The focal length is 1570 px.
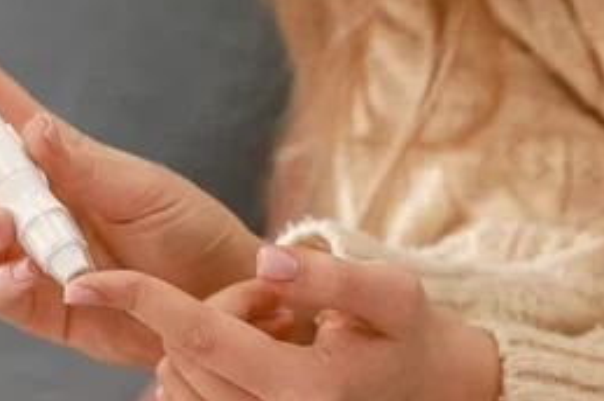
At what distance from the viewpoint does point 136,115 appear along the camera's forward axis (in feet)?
4.30

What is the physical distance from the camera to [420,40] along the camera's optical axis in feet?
2.98

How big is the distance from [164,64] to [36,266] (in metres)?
0.72

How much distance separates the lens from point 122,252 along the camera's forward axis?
675 millimetres

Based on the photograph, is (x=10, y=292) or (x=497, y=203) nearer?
(x=10, y=292)

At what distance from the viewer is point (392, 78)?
0.92m

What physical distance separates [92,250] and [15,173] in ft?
0.27

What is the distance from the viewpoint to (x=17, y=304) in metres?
0.63

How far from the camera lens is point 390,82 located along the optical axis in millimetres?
920

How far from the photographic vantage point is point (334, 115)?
92cm

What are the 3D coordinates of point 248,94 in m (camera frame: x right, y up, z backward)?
(-0.04, 0.09, -1.30)

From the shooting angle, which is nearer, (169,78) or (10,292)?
(10,292)

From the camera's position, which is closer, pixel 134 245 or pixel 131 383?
pixel 134 245

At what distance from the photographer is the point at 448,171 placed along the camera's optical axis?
0.88m

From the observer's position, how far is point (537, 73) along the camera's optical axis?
0.90 meters

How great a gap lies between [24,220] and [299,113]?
17.8 inches

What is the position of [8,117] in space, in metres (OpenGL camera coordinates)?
(-0.13, 0.04, -0.68)

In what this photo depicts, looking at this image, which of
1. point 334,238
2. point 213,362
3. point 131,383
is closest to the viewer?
point 213,362

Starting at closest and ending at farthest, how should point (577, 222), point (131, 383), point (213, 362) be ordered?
point (213, 362) < point (577, 222) < point (131, 383)

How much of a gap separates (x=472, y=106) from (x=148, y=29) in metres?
0.51

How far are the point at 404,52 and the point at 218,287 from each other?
0.87 ft

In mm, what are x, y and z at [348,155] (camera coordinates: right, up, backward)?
(28, 27, -926)

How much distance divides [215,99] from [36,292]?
67 centimetres
